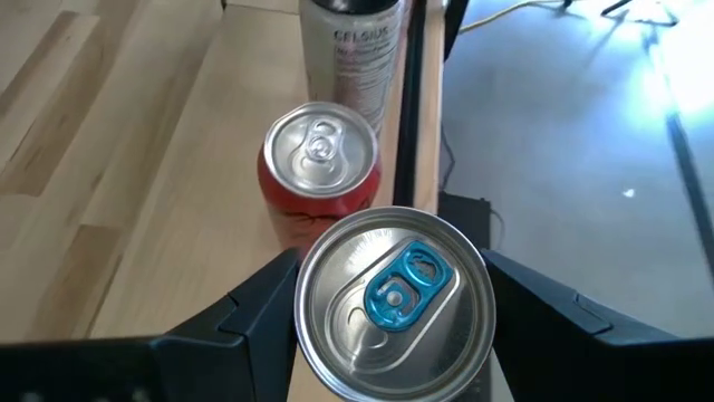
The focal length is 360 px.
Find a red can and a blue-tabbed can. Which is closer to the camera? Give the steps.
Red can: at (320, 168), depth ≈ 17.6 cm
Blue-tabbed can: at (395, 293), depth ≈ 9.4 cm
Comparison: 9.4 < 17.6
Closer to the camera: blue-tabbed can
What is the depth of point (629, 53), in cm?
178.6
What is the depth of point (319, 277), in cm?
9.4
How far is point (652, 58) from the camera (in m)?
1.786
